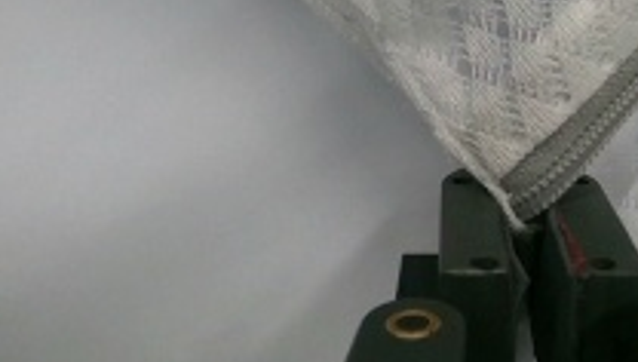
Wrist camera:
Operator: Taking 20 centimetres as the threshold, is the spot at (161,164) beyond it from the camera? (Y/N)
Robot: N.
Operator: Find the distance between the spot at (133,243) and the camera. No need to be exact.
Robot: Approximately 12 centimetres.
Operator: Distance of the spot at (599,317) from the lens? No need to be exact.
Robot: Its depth is about 6 centimetres.
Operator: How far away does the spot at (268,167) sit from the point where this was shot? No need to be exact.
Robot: I'd estimate 12 centimetres.
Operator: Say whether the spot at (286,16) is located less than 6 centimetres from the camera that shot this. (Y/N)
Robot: N.
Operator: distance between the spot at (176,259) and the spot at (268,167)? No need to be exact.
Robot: My estimate is 2 centimetres.
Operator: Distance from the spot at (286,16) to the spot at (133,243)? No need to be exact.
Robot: Just about 5 centimetres.
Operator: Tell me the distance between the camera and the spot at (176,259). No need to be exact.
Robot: About 12 centimetres.
